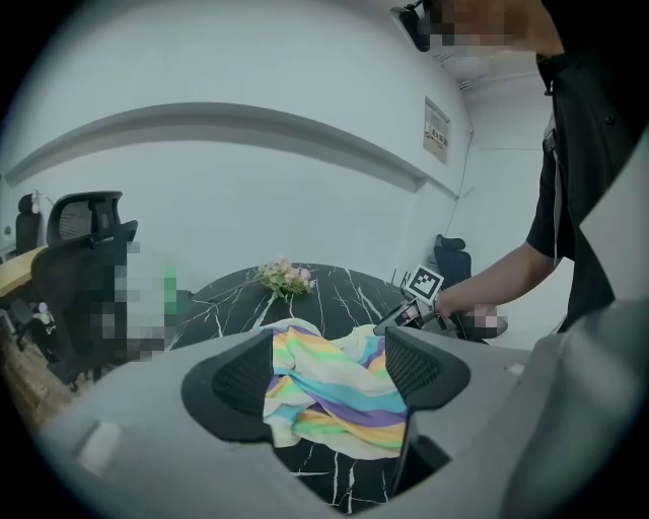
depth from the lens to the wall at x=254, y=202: 32.3 inches
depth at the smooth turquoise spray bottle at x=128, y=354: not in this picture
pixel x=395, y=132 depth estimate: 33.7 inches
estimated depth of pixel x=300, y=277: 19.4 inches
